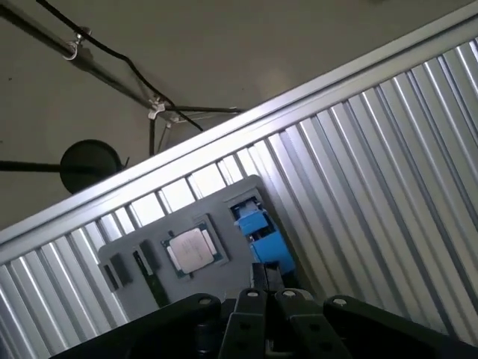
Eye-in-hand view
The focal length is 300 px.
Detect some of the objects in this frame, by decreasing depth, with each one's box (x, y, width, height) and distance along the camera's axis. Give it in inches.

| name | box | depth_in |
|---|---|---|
| gray plastic tray | [99, 176, 174, 143] | 12.5 |
| blue plastic part | [236, 209, 33, 27] | 7.9 |
| blue plastic part | [250, 231, 45, 43] | 7.2 |

